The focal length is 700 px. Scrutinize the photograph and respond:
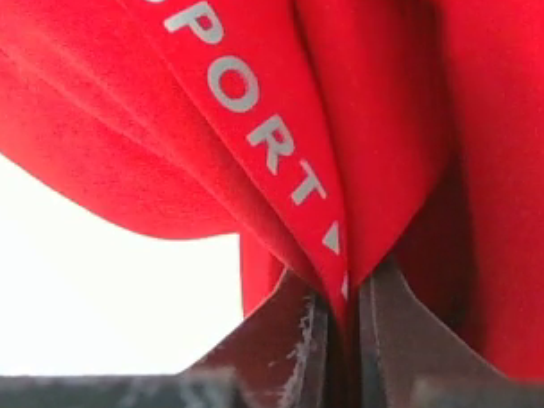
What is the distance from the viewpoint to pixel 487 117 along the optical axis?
0.425 ft

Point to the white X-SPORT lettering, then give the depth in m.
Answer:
[210,76], 0.109 m

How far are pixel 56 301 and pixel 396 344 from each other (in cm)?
25.4

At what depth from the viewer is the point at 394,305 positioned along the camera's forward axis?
0.101m

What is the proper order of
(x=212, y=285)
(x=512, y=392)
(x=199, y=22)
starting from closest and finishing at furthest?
(x=512, y=392) → (x=199, y=22) → (x=212, y=285)

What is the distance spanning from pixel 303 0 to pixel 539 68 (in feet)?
0.148

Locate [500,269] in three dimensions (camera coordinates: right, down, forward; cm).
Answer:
(4.6, 1.3, 13.7)

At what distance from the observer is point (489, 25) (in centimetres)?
12.4

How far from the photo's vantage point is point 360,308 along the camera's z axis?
0.103 metres

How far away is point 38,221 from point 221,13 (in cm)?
22.4

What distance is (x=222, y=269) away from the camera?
1.008ft

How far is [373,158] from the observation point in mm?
123

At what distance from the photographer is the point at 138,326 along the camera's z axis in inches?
12.32

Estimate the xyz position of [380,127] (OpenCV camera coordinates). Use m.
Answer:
(0.020, -0.014, 0.125)

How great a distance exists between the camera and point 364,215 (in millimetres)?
121

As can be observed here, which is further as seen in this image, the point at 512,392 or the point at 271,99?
the point at 271,99
